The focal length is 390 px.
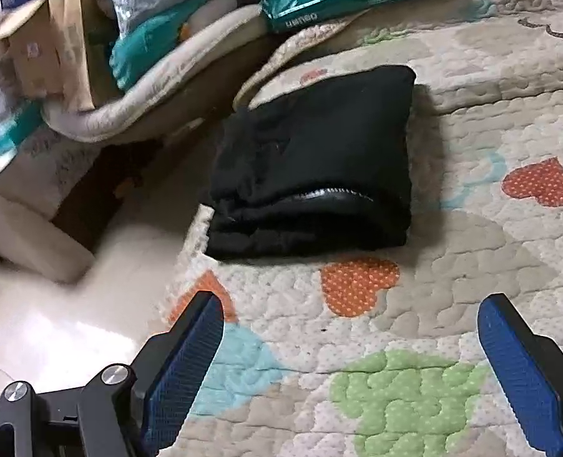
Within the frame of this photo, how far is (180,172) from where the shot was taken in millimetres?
1354

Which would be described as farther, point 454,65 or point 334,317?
point 454,65

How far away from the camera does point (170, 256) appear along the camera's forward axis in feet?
3.42

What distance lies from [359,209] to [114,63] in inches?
28.35

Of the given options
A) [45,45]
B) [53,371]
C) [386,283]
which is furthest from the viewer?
[53,371]

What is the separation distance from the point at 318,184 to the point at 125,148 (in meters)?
1.27

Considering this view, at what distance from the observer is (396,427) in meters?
0.20

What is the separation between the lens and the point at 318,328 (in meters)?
0.28

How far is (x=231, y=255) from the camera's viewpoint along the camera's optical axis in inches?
13.98

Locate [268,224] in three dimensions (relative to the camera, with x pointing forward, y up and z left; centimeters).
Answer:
(32.3, 0.4, 1.1)

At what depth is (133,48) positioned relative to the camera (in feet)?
2.28

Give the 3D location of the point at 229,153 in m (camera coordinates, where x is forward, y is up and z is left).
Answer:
(0.379, 0.074, 0.053)

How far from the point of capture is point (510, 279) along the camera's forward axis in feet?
0.76

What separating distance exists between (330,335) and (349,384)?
0.139 feet

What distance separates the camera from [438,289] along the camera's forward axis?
25.5cm

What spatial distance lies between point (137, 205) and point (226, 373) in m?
1.16

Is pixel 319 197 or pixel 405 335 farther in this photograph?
pixel 319 197

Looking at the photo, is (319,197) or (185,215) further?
(185,215)

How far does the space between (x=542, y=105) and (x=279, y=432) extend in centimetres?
38.3

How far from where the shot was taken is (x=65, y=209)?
3.814 ft

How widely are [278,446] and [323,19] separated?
2.062ft

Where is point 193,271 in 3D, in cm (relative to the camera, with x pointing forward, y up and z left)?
(38.9, -4.5, 9.2)

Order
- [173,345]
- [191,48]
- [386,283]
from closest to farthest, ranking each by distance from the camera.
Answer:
[173,345], [386,283], [191,48]
